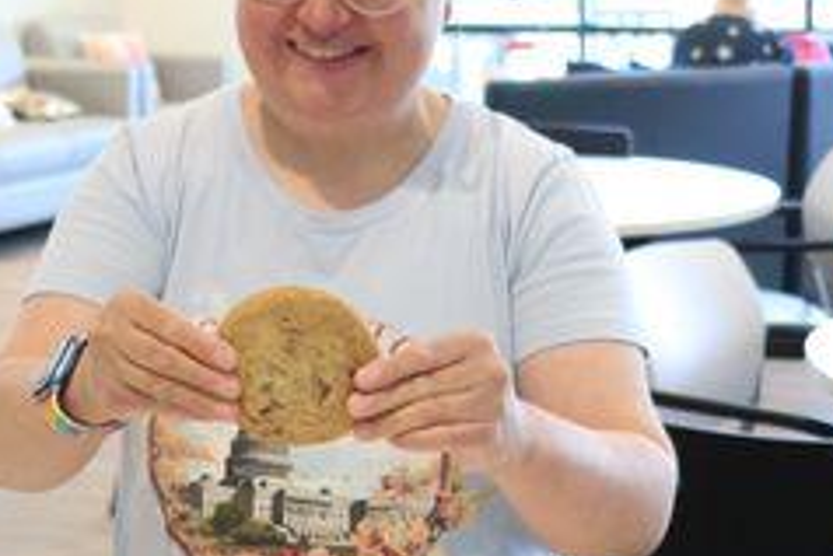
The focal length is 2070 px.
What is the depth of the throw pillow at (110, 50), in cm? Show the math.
Endpoints: (80, 49), (149, 49)
Actual span ≈ 34.4 cm
Span in pixels = 149 - 80 = 69 px
Depth = focal length * actual span / span in pixels = 2070 * 34.4 / 69 = 1032.0 cm
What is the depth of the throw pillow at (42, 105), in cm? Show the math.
Endpoints: (2, 94), (79, 115)
Actual span ≈ 37.1 cm
Span in pixels = sqrt((79 - 2)^2 + (115 - 94)^2) = 80 px
Depth = focal length * actual span / span in pixels = 2070 * 37.1 / 80 = 960.0 cm
